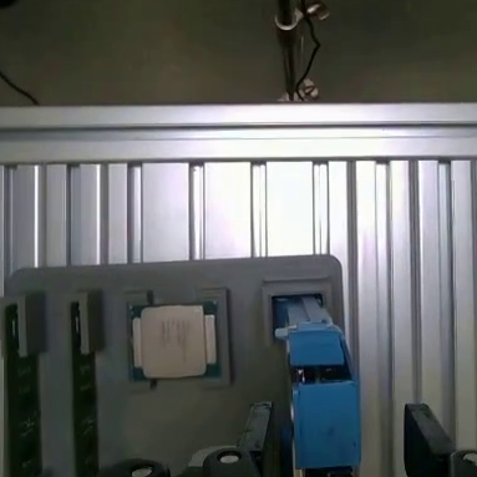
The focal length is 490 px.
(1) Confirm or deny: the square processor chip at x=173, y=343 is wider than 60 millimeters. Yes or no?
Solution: No
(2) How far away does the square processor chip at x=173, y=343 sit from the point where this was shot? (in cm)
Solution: About 28.4 centimeters
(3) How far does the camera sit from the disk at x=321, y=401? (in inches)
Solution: About 5.8 inches
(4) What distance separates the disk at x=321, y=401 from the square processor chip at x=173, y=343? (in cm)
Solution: About 15.8 centimeters
